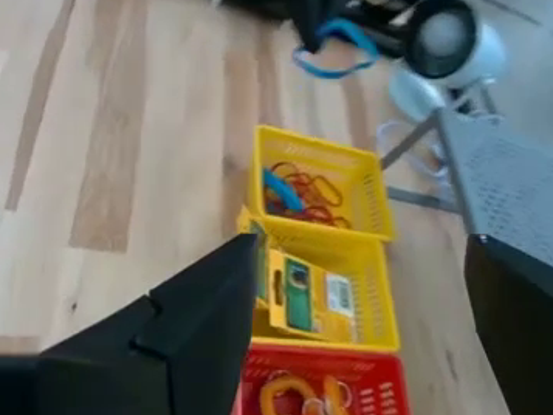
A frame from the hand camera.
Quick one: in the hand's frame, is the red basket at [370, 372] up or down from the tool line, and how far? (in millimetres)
It's 272mm down in the gripper's frame.
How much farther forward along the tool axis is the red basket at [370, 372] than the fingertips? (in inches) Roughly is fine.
Roughly 10in ahead of the tips.
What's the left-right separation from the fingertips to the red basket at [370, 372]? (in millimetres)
Probably 40mm right.
